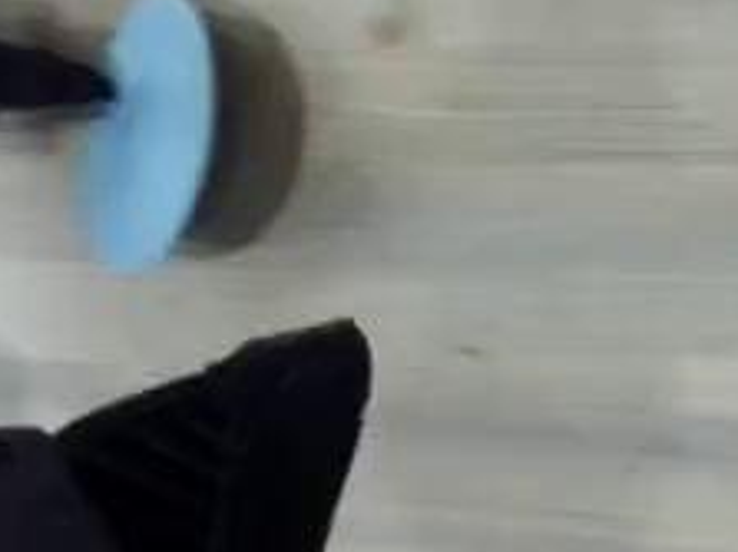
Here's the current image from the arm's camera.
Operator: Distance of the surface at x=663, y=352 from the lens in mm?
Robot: 441mm, roughly.
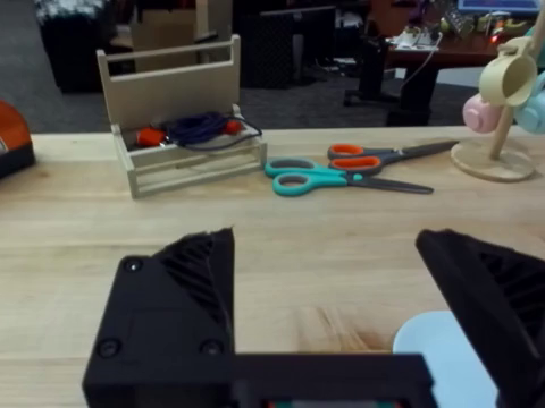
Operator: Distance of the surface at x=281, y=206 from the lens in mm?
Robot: 500mm, roughly.
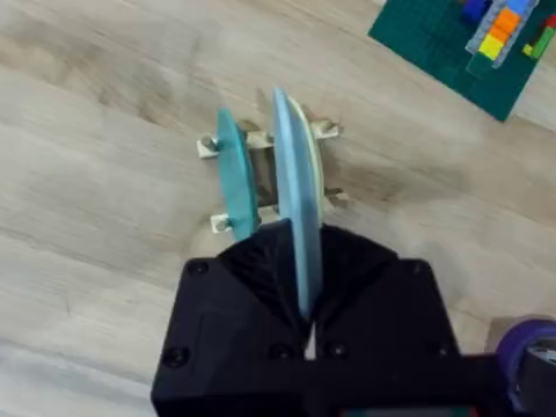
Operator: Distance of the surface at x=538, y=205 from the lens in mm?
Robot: 418mm, roughly.
